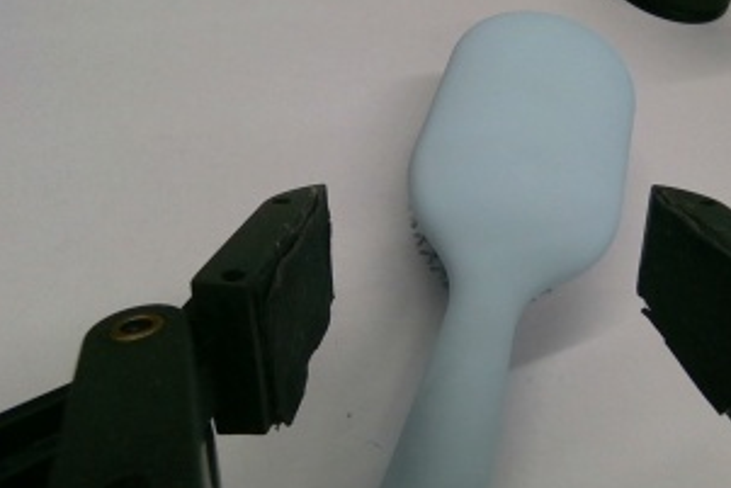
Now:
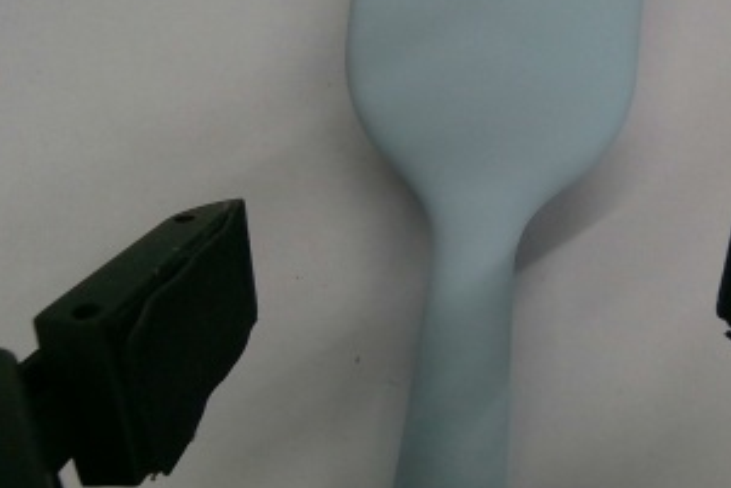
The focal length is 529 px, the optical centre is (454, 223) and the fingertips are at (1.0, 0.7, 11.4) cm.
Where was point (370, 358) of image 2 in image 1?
[361, 415]
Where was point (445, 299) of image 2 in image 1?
[459, 321]
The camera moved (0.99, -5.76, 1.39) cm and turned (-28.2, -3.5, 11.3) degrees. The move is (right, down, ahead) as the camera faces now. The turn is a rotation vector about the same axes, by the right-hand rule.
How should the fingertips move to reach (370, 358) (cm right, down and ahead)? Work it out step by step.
In image 1: (361, 415)
Lens distortion: small
With the camera's turn undone = (361, 415) rotated by (28.2, 3.5, -11.3) degrees = (410, 158)
Shift in y = 158 − 358 = -200 px
Pixels from centre = 158 − 223 = -65 px
Depth = (focal length × move down − pixels from centre × move ahead) / shift = (529 × (-5.76) − (-65) × 1.39) / (-200) = (-3047.04 − (-90.35)) / (-200) = -2956.69 / (-200) = 14.8 cm
Right of the camera = (x − centre x) × depth / focal length = (370 − 454) × 14.8 / 529 = -2.4 cm
Down from the camera = (y − centre y) × depth / focal length = (358 − 223) × 14.8 / 529 = 3.8 cm
From the fingertips = (right, down, depth) − fingertips = (-2.4, 3.8, 14.8) − (1.0, 0.7, 11.4) = (-3.4, 3.1, 3.4) cm
Between the fingers? no
